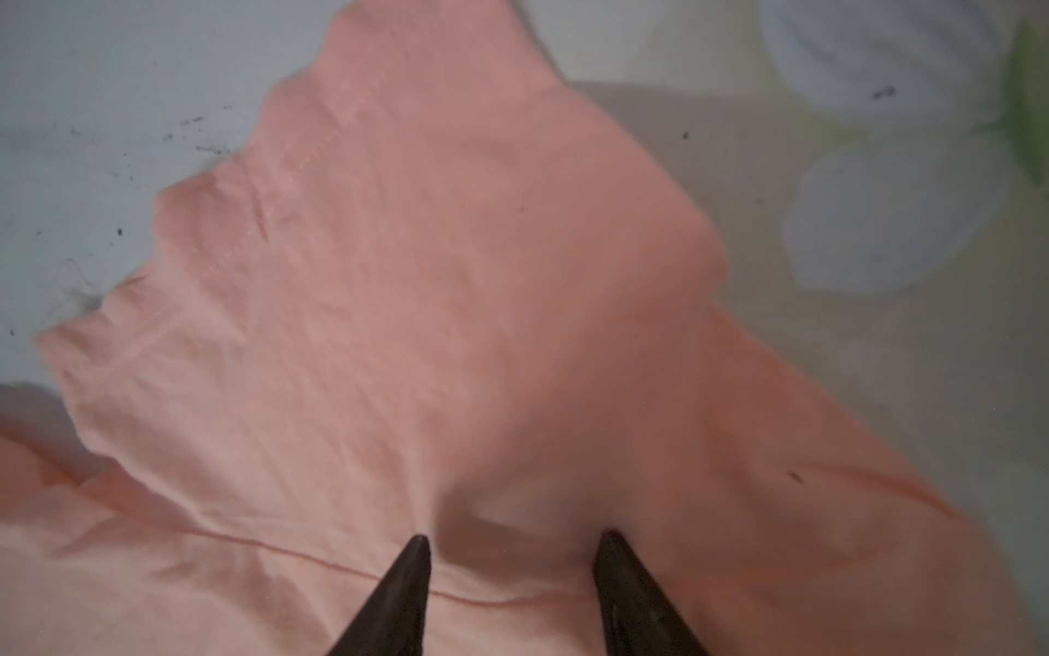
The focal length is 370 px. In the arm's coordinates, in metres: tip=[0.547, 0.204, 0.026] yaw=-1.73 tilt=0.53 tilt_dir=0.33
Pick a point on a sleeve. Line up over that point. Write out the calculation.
Sleeve: pixel (340, 256)
Going straight down, the gripper lands at: (516, 545)
Gap right in the picture: about -0.053 m
Gap up in the picture: about 0.077 m
Picture right, in the arm's axes = (cos(yaw), sin(yaw)) = (cos(-1.73), sin(-1.73)) = (-0.159, -0.987)
Picture up, in the arm's axes = (-sin(yaw), cos(yaw)) = (0.987, -0.159)
Move = gap right * picture right + gap up * picture up = -0.053 * (-0.159, -0.987) + 0.077 * (0.987, -0.159) = (0.084, 0.040) m
Target = tip + move = (0.547, 0.204) + (0.084, 0.040) = (0.631, 0.244) m
Length of the move = sqrt(0.084^2 + 0.040^2) = 0.093 m
Lined up already (within 0.02 m)? 0.093 >= 0.02, so no
